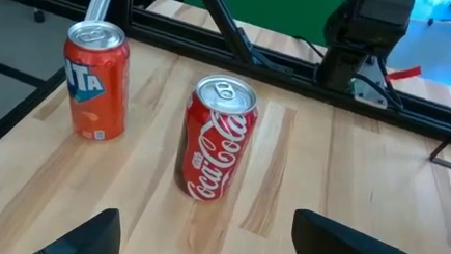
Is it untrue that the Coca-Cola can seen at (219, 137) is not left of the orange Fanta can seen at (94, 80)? no
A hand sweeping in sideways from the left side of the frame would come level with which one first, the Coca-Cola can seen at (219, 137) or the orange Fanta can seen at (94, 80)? the orange Fanta can
